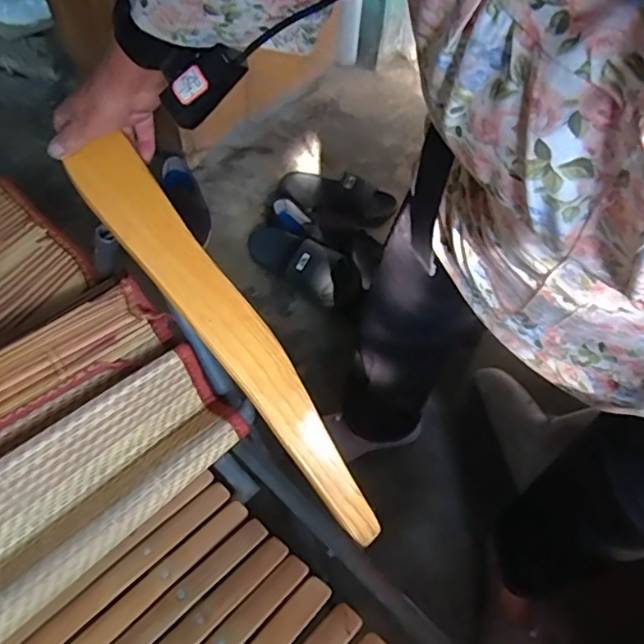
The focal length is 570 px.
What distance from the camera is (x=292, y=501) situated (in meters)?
0.59

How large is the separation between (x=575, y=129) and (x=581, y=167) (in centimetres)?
1.6

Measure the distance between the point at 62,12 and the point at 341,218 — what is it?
0.75 meters

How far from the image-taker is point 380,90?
1.68m

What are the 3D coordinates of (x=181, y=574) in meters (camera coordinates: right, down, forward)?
(-0.135, 0.243, 0.545)

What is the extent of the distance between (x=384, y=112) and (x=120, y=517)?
4.637 ft

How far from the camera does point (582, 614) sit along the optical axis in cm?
89.0

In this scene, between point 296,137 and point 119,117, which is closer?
point 119,117

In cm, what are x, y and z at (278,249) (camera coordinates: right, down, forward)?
(-9.5, -16.1, 125.5)

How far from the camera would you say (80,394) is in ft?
2.04

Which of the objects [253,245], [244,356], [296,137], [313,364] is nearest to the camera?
[244,356]

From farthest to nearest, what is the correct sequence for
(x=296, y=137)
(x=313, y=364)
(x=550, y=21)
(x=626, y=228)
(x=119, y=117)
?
(x=296, y=137) > (x=313, y=364) > (x=119, y=117) > (x=626, y=228) > (x=550, y=21)

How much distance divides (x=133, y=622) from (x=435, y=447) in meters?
0.59

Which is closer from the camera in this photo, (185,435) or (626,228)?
(626,228)

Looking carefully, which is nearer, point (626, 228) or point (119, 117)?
point (626, 228)

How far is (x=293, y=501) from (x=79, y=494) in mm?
227

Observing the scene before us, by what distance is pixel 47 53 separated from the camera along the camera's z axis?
1589 mm

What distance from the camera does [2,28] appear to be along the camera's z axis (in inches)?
59.96

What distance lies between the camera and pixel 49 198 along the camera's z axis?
4.345 feet

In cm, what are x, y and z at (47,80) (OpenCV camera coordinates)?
(-80.4, -70.6, 165.9)

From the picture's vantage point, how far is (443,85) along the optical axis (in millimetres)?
235

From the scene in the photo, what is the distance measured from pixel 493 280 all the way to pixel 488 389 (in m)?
0.54

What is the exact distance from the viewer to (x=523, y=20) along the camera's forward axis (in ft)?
0.60
